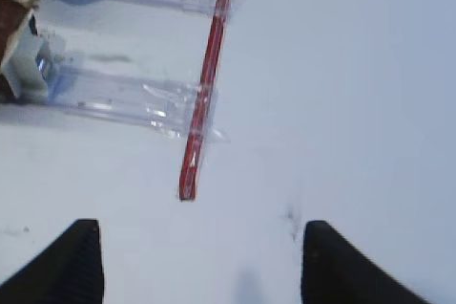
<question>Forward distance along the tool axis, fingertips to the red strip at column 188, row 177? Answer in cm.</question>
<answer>17.3</answer>
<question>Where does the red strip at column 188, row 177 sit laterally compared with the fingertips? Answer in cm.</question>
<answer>0.8 left</answer>
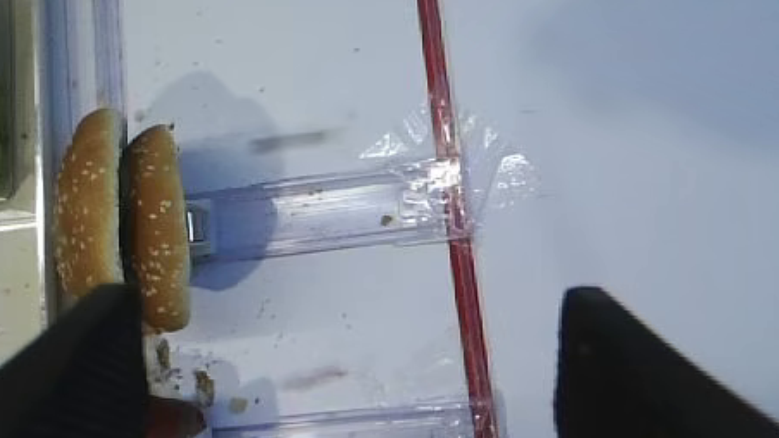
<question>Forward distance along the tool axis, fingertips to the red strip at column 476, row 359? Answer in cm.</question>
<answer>21.1</answer>
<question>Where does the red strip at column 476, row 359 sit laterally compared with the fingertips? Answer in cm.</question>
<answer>5.7 right</answer>
